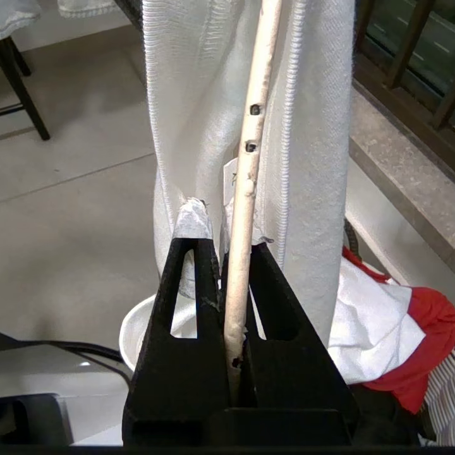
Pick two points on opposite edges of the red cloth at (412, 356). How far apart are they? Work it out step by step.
Actual size ≈ 13.5 cm
Edges: (393, 394), (444, 296)
Size in pixels = sqrt((444 - 393)^2 + (394 - 296)^2) = 110 px
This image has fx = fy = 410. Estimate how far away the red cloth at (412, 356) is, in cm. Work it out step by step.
Depth = focal length * actual size / size in pixels = 410 * 13.5 / 110 = 50.3 cm
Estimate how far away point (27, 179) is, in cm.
122.0
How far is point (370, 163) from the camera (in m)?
0.767
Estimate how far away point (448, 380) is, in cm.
50.5
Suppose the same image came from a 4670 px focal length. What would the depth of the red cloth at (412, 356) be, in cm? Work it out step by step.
Depth = focal length * actual size / size in pixels = 4670 * 13.5 / 110 = 573.1 cm
